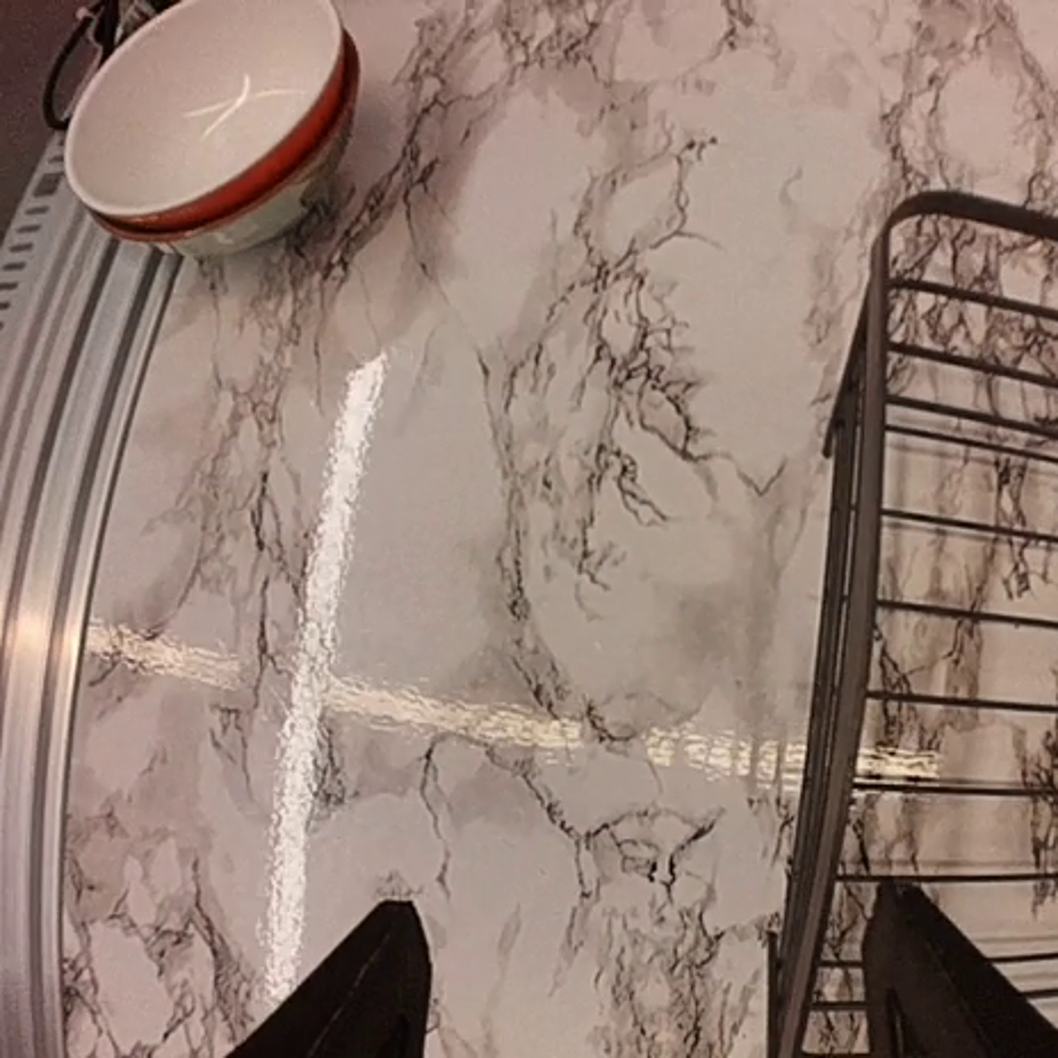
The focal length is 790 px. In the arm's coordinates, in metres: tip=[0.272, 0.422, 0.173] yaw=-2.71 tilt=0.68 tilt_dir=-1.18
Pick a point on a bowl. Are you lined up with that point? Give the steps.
Bowl: pixel (204, 117)
Going straight down, the gripper lands at: (620, 797)
Error right in the picture ≈ -0.169 m
Error up in the picture ≈ 0.254 m
Picture right, in the arm's axes = (cos(yaw), sin(yaw)) = (cos(-2.71), sin(-2.71)) = (-0.908, -0.418)
Picture up, in the arm's axes = (-sin(yaw), cos(yaw)) = (0.418, -0.908)
Move = error right * picture right + error up * picture up = -0.169 * (-0.908, -0.418) + 0.254 * (0.418, -0.908) = (0.260, -0.160) m
New position = tip + move = (0.272, 0.422) + (0.260, -0.160) = (0.532, 0.262) m
Distance to move = sqrt(0.260^2 + (-0.160)^2) = 0.305 m
Lined up (within 0.02 m)? 0.305 >= 0.02, so no
